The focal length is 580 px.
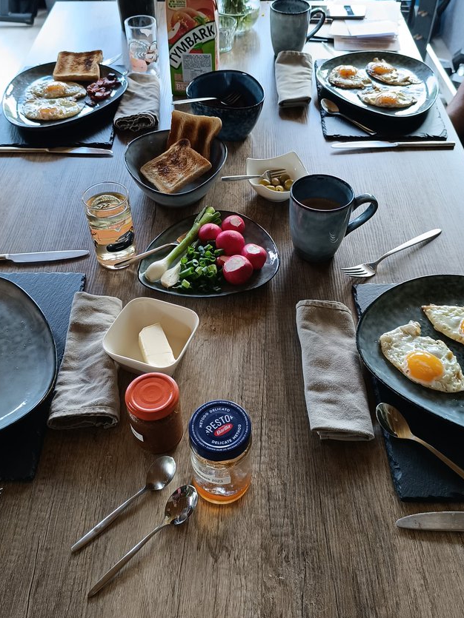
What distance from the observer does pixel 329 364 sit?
2.86 feet

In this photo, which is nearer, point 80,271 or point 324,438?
point 324,438

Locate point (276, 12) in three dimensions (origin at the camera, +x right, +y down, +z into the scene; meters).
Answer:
(0.12, -0.82, 1.56)

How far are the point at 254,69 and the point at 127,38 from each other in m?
0.37

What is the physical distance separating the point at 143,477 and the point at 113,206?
19.2 inches

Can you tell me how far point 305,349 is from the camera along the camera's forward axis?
2.90ft

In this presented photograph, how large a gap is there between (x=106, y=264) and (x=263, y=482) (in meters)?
0.49

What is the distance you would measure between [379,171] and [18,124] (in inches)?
33.2

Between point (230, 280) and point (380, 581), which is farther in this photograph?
point (230, 280)

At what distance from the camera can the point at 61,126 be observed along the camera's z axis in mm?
1367

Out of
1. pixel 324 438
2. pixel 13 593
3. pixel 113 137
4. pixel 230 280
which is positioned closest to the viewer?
pixel 13 593

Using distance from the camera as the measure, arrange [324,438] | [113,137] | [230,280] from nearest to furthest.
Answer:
[324,438], [230,280], [113,137]

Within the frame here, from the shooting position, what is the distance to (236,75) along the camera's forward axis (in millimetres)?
1371

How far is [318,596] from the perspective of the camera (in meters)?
0.67

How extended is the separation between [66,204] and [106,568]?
29.5 inches

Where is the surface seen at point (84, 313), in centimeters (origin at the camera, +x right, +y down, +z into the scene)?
(-24, 1, 93)

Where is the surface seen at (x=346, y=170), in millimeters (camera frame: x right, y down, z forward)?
(258, -312, 1295)

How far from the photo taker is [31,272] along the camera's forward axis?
3.42 feet

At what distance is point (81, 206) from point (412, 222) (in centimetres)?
67

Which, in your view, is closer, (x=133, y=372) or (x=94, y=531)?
(x=94, y=531)

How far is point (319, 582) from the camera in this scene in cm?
68

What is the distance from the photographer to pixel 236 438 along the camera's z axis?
0.68 meters

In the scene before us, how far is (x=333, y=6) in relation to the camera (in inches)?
75.3
